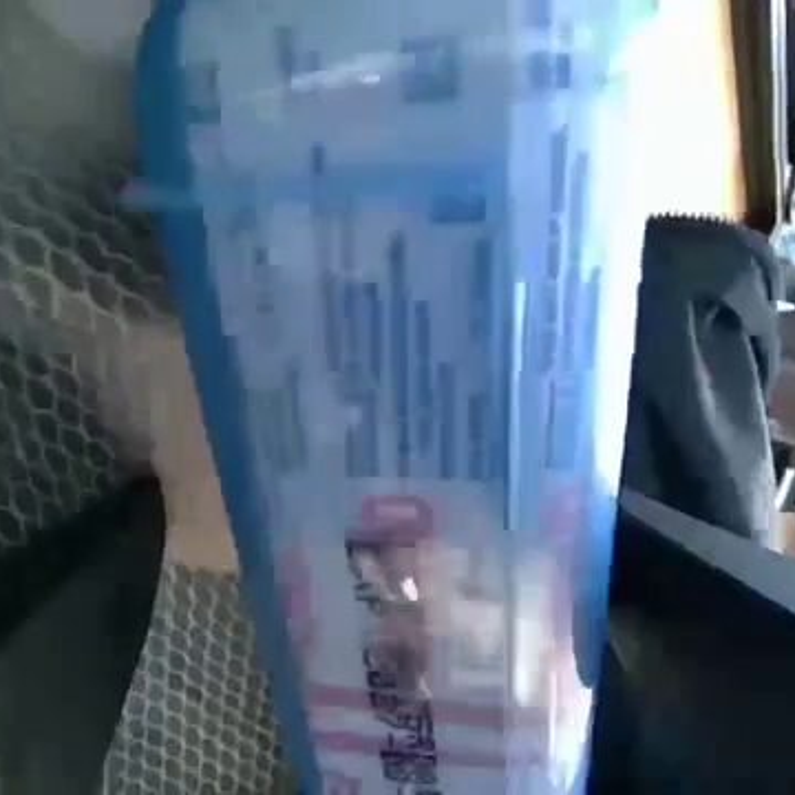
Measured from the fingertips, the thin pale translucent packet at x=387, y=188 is 2.3 inches away.
